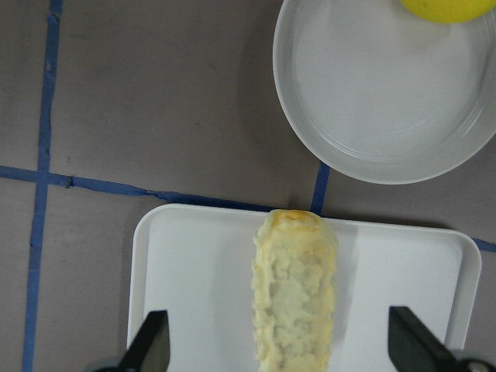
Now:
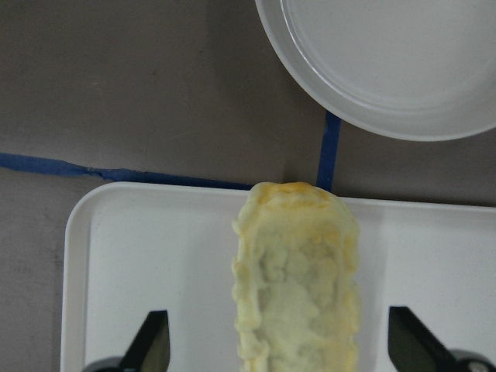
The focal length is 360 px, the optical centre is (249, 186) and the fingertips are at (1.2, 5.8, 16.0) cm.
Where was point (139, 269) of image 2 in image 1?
[182, 263]
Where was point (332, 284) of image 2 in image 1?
[319, 281]
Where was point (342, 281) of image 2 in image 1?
[325, 279]
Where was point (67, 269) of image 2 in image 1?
[134, 264]
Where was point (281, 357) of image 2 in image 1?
[283, 326]
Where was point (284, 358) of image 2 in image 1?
[285, 327]
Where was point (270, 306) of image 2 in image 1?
[277, 294]
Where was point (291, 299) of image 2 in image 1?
[291, 290]
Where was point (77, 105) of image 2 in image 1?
[140, 144]
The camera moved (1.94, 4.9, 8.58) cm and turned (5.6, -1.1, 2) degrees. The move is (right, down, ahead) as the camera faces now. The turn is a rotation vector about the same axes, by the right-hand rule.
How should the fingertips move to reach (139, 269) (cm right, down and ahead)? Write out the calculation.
In image 1: (182, 263)
Lens distortion: small
Without the rotation = (182, 263) rotated by (-5.6, 1.1, -2) degrees = (191, 303)
Shift in x = 191 - 139 = 52 px
Pixels from centre = 191 - 249 = -58 px
Depth = (focal length · move right - pixels from centre · move ahead) / shift = (360 · 1.94 - (-58) · 8.58) / 52 = (698.4 - (-497.64)) / 52 = 1196.04 / 52 = 23.0 cm
Right of the camera = (x - centre x) · depth / focal length = (139 - 249) · 23.0 / 360 = -7.0 cm
Down from the camera = (y - centre y) · depth / focal length = (269 - 186) · 23.0 / 360 = 5.3 cm
Offset = (right, down, depth) - fingertips = (-7.0, 5.3, 23.0) - (1.2, 5.8, 16.0) = (-8.2, -0.5, 7.0) cm
Between the fingers? no
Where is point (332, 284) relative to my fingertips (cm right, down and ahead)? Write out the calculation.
In image 1: (319, 281)
Lens distortion: small
Without the rotation = (319, 281) rotated by (-5.6, 1.1, -2) degrees = (333, 317)
Shift in y = 317 - 284 = 33 px
Pixels from centre = 317 - 186 = 131 px
Depth = (focal length · move down - pixels from centre · move ahead) / shift = (360 · 4.9 - 131 · 8.58) / 33 = (1764 - 1123.98) / 33 = 640.02 / 33 = 19.4 cm
Right of the camera = (x - centre x) · depth / focal length = (332 - 249) · 19.4 / 360 = 4.5 cm
Down from the camera = (y - centre y) · depth / focal length = (284 - 186) · 19.4 / 360 = 5.3 cm
Offset = (right, down, depth) - fingertips = (4.5, 5.3, 19.4) - (1.2, 5.8, 16.0) = (3.3, -0.5, 3.4) cm
Between the fingers? no
